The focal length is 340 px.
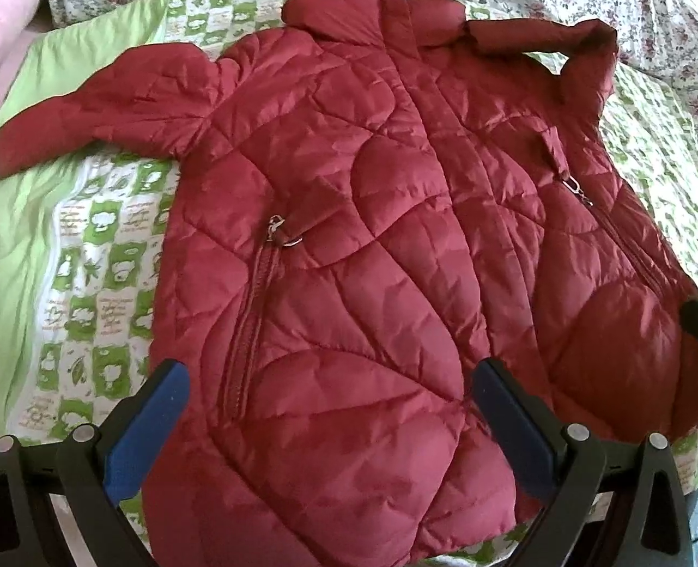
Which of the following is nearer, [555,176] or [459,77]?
[555,176]

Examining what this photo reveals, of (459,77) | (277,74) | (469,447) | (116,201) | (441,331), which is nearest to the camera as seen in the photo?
(469,447)

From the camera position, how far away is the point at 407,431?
188mm

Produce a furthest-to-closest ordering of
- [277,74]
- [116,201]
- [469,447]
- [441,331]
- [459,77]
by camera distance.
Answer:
[459,77] → [277,74] → [116,201] → [441,331] → [469,447]

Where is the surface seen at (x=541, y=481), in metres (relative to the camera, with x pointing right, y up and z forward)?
(0.048, -0.050, 0.063)

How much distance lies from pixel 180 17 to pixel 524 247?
0.610 meters

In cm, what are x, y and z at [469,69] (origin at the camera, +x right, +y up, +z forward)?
(16.9, 28.6, 36.7)

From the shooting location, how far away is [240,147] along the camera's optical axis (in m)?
0.269

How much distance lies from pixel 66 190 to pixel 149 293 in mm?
192

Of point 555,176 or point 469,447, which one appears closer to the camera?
point 469,447

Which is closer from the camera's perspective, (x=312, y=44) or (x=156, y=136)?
(x=156, y=136)

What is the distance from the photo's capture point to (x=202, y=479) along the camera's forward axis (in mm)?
146

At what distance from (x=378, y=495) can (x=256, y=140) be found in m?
0.286

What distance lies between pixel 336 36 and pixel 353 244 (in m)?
0.312

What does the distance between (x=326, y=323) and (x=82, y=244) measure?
9.95 inches

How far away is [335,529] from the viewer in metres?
0.147

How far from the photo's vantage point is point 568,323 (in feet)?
0.763

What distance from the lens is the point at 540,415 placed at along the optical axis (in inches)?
3.02

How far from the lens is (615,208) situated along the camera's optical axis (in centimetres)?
26.9

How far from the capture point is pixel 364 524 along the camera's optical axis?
0.152 metres

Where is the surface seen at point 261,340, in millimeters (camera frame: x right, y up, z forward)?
(-55, -37, 207)

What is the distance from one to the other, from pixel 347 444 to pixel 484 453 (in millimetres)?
101

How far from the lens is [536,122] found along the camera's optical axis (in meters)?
0.317
